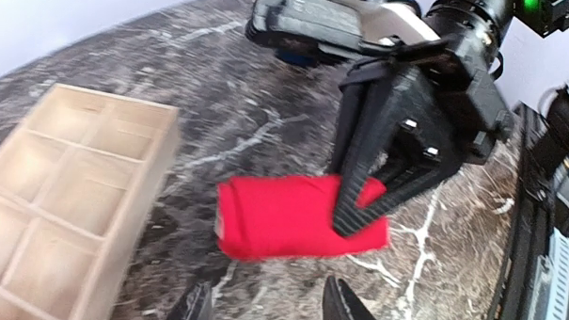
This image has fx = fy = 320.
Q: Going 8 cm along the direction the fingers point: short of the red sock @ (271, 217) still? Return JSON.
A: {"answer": false}
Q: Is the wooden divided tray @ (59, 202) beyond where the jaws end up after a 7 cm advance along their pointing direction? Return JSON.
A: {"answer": true}
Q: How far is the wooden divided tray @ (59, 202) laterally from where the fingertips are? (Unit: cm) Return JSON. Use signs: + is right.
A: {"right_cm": -18.9}
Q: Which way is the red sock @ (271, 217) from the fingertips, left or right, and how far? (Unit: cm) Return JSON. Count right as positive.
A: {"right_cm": 0.3}
